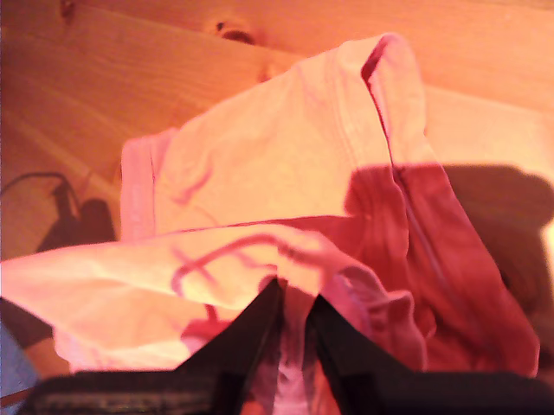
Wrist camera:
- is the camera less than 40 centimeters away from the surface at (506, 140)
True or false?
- true
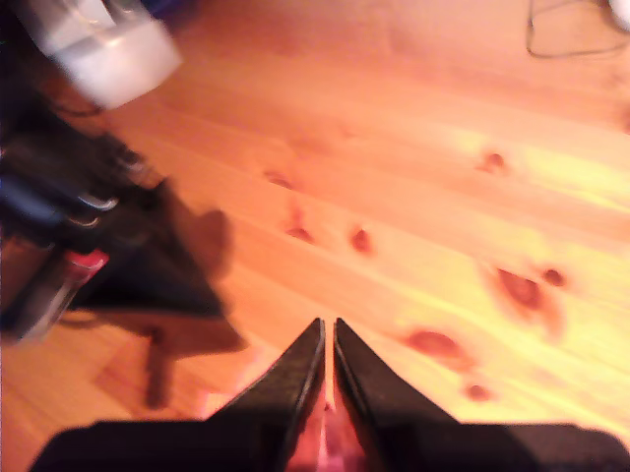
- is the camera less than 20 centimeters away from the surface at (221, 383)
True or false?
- false
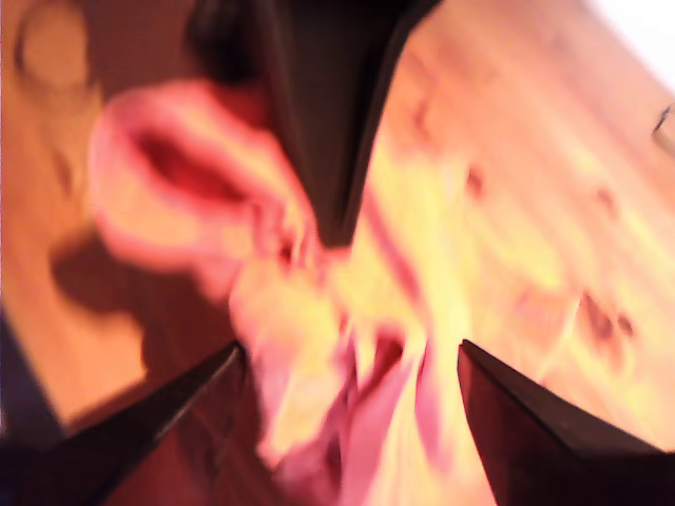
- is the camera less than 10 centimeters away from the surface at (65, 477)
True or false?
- true
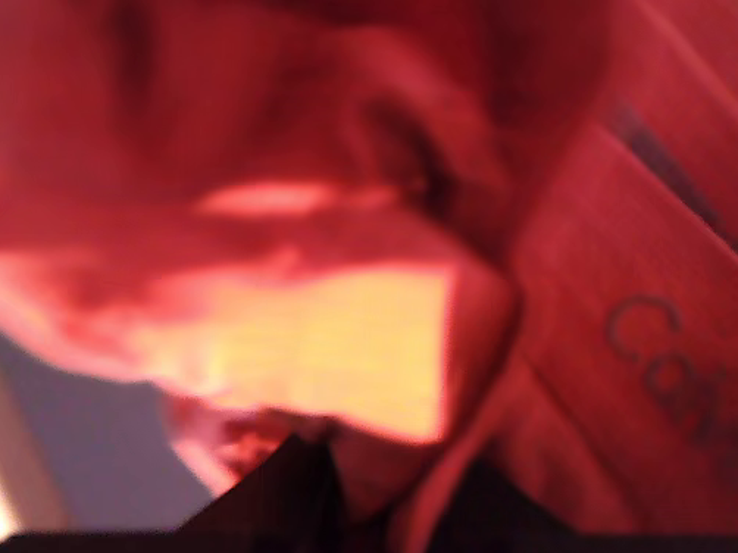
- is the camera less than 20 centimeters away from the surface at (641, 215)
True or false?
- true
